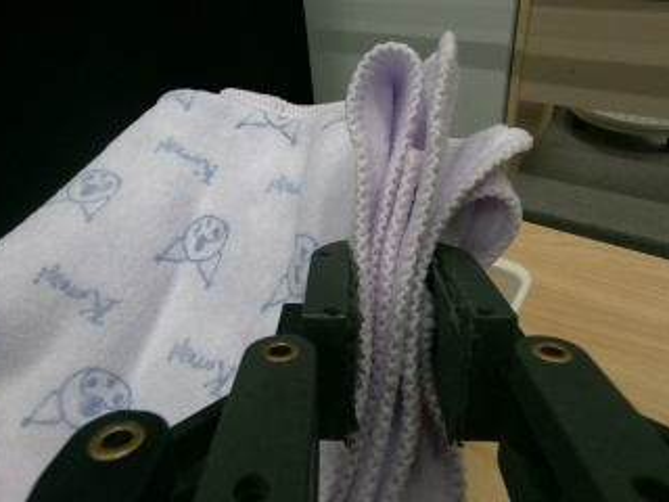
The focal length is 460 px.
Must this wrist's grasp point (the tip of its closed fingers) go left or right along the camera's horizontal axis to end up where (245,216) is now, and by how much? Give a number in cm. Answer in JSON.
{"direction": "left", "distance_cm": 4.0}

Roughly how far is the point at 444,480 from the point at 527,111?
62.38 inches

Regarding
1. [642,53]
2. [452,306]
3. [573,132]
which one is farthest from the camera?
[573,132]

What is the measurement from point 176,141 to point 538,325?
32.2 cm

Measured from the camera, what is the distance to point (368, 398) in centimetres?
8.6

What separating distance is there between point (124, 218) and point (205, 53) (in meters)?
1.08

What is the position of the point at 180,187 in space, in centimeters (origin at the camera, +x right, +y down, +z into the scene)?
(-5.4, -2.2, 16.0)

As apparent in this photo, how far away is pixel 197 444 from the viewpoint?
65 millimetres

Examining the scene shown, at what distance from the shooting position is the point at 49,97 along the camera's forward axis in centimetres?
85.8

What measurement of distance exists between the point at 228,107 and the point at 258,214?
2.30 inches

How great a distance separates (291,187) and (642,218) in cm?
148.7

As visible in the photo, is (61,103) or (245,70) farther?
(245,70)

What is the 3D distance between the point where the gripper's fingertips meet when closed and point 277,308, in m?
0.03

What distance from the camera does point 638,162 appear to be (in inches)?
59.85

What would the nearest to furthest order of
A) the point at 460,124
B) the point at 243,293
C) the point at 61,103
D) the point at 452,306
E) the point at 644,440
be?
the point at 644,440 → the point at 452,306 → the point at 243,293 → the point at 61,103 → the point at 460,124

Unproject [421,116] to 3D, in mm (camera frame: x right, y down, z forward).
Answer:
(19, -29, 96)

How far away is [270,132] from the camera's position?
168mm

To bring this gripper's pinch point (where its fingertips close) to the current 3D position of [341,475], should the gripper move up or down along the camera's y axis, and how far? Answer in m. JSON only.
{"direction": "down", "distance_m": 0.034}

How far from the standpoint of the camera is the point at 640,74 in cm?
112.3

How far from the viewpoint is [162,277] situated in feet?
0.46

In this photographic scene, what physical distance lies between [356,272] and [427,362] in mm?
23

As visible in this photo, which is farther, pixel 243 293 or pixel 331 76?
pixel 331 76

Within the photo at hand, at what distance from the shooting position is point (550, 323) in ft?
1.23

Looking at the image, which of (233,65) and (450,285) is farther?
(233,65)

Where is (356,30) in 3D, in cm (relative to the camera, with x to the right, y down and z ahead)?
(6.7, -66.4, 136.2)

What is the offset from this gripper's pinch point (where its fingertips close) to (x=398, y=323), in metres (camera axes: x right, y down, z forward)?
(0.000, 0.008, -0.024)

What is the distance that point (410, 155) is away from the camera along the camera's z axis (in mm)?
94
